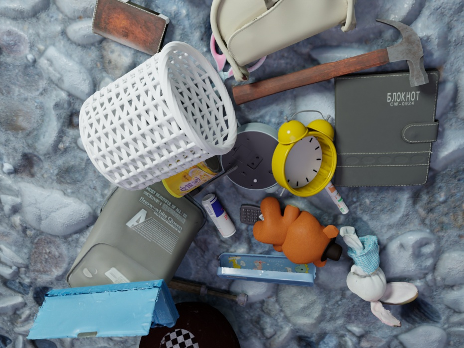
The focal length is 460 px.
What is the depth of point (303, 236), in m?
0.824
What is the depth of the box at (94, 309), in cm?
77.0
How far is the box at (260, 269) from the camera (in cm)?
98.4
